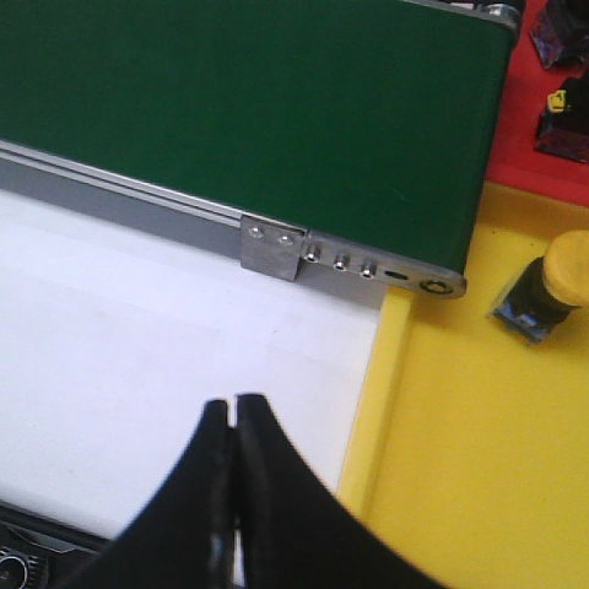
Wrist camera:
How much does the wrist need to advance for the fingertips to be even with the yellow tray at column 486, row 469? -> About 17.0 cm, forward only.
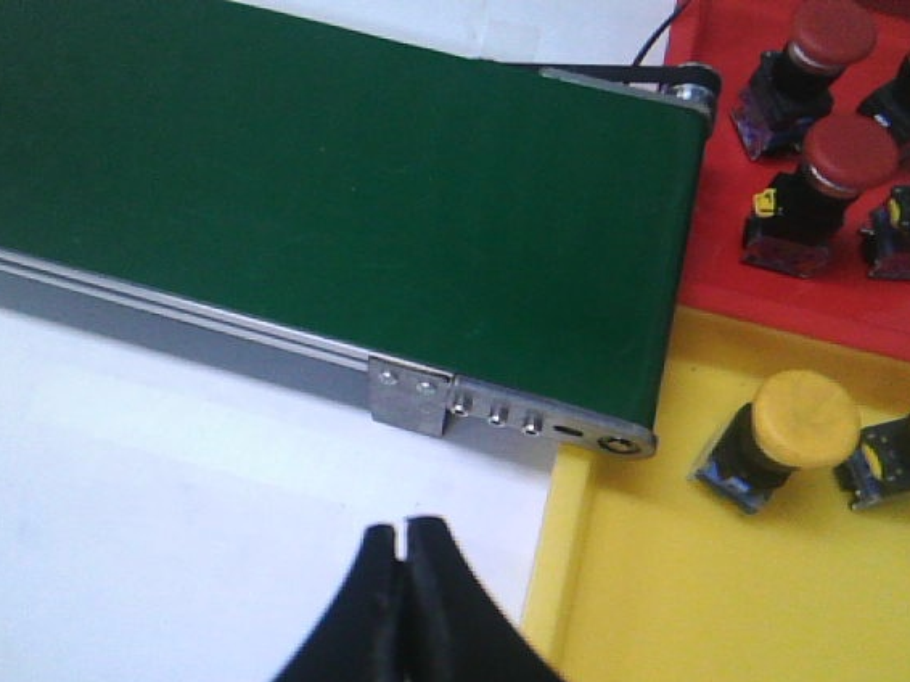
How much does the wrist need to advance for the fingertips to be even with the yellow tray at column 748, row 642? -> About 17.2 cm, forward only.
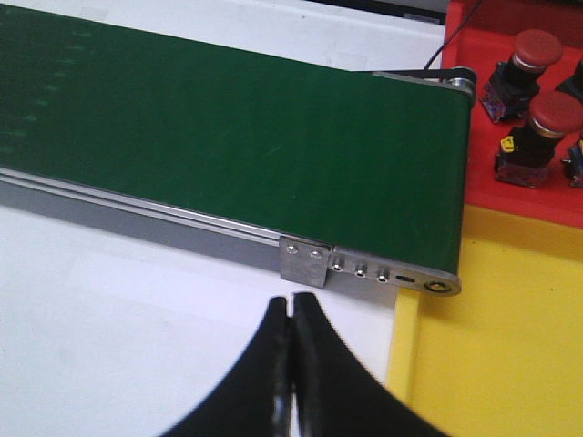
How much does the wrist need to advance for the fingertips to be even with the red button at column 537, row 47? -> About 28.1 cm, forward only.
